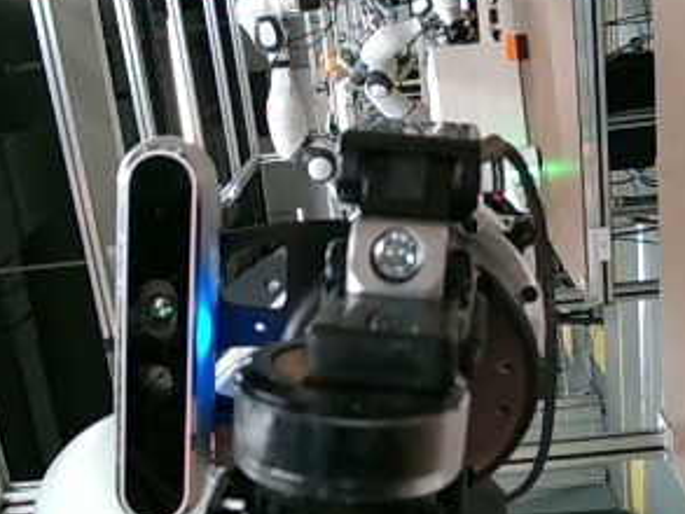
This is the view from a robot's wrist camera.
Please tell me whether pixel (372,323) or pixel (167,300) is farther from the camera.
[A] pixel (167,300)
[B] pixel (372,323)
[A]
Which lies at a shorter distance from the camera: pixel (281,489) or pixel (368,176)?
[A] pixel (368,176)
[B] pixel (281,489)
[B]
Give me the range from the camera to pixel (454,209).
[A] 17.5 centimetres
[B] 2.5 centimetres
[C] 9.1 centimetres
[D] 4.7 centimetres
[A]
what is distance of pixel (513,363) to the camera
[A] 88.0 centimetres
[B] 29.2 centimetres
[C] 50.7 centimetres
[B]
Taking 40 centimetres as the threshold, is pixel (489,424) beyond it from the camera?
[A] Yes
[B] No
[B]
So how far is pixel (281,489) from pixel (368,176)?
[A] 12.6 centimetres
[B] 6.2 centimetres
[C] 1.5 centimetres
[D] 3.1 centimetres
[B]
